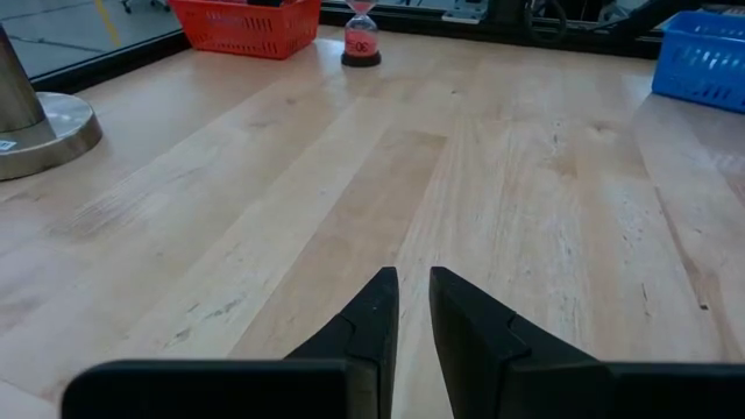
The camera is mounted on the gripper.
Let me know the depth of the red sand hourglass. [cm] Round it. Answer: 41 cm
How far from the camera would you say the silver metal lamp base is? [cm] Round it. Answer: 26 cm
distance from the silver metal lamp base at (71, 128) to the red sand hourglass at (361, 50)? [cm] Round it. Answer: 27 cm
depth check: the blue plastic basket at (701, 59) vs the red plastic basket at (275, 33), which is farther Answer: the red plastic basket
